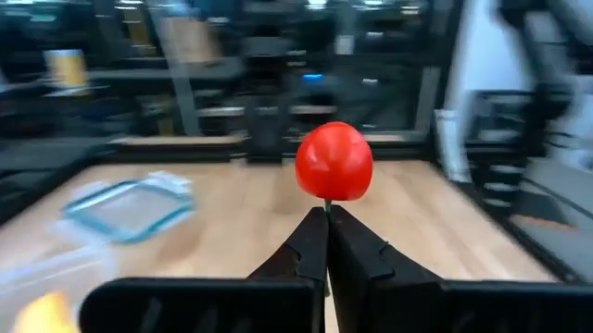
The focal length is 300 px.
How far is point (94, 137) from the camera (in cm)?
302.7
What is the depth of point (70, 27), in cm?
238.8
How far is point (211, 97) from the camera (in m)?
0.94
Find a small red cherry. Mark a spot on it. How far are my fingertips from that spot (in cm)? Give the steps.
Where the fingertips would meet: pixel (327, 222), depth ≈ 11.0 cm
Small red cherry: pixel (334, 162), depth ≈ 9.5 cm
Forward = object depth - fingertip depth = 9.5 - 11.0 = -1.5 cm
Right of the fingertips ≈ 0.1 cm
Down from the fingertips ≈ -2.1 cm
Total distance = √(forward² + right² + down²) = √((-1.5)² + 0.1² + (-2.1)²) = 2.6 cm
